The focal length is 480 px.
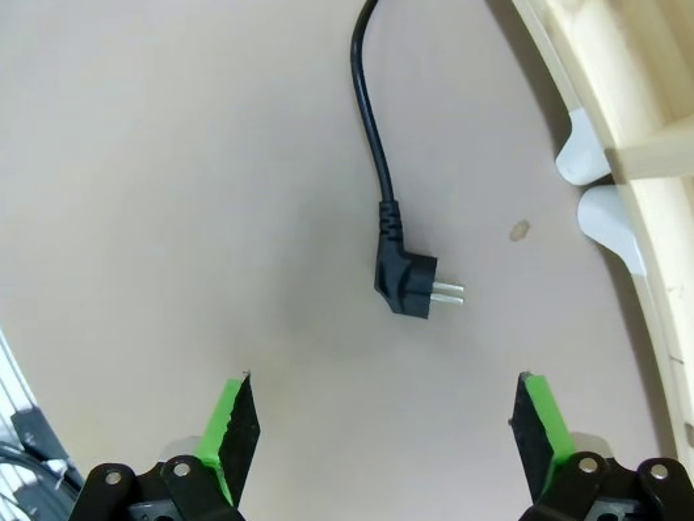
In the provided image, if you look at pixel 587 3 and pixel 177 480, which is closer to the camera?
pixel 177 480

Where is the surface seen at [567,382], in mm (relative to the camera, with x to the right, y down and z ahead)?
(152, 85, 297)

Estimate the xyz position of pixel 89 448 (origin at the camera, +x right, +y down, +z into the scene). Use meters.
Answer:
(-0.186, 0.134, 0.288)

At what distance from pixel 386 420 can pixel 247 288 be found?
0.12m

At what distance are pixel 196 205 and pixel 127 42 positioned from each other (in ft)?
0.40

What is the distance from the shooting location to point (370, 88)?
27.4cm

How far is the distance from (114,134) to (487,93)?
0.24 metres

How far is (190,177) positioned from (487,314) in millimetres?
202

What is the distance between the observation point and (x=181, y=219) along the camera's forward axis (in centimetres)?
27.7

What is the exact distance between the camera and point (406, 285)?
256 mm

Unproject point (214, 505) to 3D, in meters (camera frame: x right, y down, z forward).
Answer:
(-0.027, 0.048, 0.083)

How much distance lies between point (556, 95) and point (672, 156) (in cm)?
12.1

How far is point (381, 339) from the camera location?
0.948 ft

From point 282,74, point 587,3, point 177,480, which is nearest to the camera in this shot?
point 177,480

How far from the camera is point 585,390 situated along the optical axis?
298 millimetres

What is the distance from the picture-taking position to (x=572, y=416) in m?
0.30

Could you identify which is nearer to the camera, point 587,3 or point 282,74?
point 587,3

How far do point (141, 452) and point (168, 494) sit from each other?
9.57 inches

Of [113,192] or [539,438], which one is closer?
[539,438]

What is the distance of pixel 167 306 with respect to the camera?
28.2 cm

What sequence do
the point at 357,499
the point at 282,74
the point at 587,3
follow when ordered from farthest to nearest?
the point at 357,499 > the point at 282,74 > the point at 587,3

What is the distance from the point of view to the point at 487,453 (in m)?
0.30

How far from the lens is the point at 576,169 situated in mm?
266
